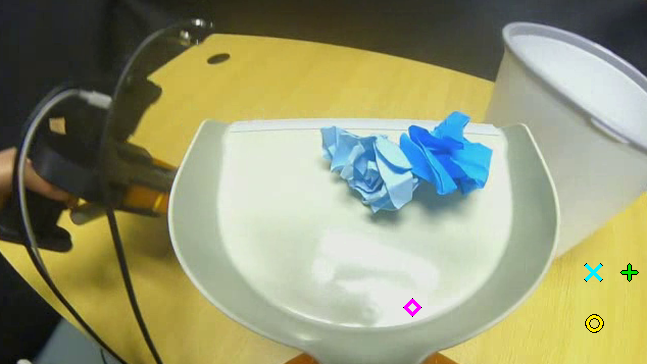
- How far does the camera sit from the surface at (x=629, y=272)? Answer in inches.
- Around 11.8 in.
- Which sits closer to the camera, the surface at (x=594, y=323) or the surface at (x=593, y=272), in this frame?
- The surface at (x=594, y=323).
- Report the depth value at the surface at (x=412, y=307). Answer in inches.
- Around 5.5 in.
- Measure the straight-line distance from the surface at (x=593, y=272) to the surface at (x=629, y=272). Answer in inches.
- Around 3.1 in.
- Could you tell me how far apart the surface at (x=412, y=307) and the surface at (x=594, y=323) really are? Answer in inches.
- Around 12.7 in.
